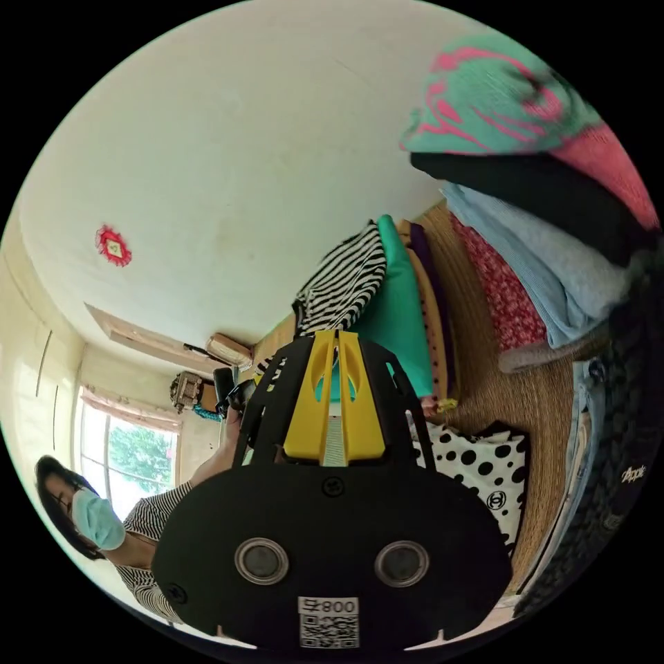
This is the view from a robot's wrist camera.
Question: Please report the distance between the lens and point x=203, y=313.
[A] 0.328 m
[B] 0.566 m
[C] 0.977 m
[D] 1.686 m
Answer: C

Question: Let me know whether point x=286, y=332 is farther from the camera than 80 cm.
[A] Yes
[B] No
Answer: A

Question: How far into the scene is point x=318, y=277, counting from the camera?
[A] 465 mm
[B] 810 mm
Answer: A

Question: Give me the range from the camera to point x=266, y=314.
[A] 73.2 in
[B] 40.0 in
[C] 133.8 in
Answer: B

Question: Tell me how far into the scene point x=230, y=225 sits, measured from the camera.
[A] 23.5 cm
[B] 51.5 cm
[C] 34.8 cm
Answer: B

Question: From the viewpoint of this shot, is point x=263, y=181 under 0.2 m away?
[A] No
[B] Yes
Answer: A

